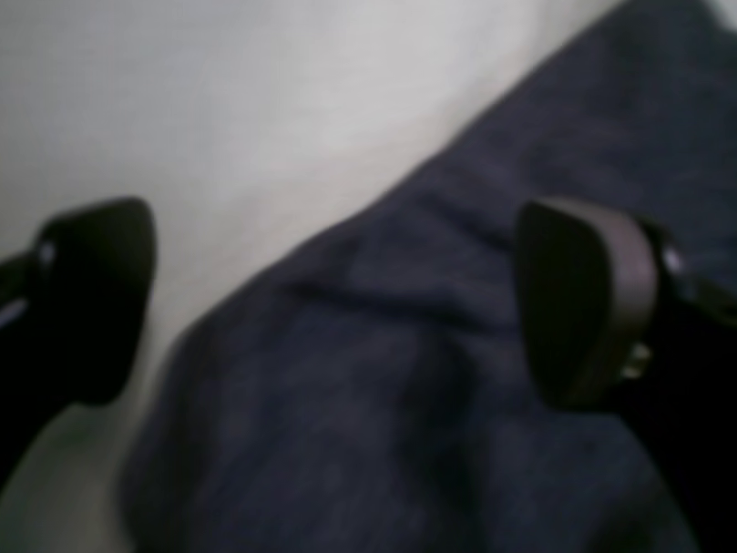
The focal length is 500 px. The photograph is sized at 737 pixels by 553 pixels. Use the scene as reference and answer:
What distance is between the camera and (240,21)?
0.594 feet

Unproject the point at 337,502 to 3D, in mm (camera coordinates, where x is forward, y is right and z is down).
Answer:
(151, -10, 68)

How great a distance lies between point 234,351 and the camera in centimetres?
15.7

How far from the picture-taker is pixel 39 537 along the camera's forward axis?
13.9 centimetres

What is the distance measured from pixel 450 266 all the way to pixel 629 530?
10.0cm

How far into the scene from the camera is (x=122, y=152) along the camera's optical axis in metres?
0.165

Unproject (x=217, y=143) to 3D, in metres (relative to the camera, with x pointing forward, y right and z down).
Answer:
(0.171, -0.054, -0.047)

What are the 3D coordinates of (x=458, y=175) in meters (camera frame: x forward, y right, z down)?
(0.179, 0.032, -0.037)

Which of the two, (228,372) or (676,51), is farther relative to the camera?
(676,51)

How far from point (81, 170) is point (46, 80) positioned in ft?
0.122

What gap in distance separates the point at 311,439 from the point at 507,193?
0.357 ft

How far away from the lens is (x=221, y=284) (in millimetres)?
162

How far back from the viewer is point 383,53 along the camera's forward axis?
188 mm

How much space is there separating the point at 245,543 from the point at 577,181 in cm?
16.7

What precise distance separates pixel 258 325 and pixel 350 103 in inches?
3.46

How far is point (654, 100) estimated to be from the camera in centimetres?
20.1

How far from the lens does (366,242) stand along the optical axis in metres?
0.169

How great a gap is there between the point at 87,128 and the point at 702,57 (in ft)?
0.797

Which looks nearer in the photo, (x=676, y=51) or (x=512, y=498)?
(x=512, y=498)

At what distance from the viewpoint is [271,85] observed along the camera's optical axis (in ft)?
0.584
